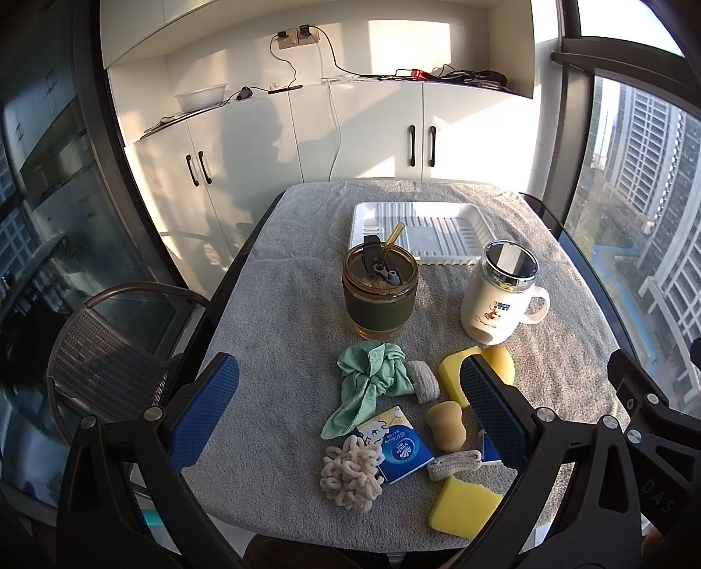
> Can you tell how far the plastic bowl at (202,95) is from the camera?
about 0.71 m
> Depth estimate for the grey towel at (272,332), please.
about 0.39 m
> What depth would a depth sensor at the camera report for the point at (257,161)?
about 0.80 m
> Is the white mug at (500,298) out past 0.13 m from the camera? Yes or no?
yes
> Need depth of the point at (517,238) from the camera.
about 0.50 m
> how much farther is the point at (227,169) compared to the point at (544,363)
about 0.53 m
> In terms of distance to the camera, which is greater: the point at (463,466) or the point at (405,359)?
the point at (405,359)
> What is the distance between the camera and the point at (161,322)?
about 1.18 m
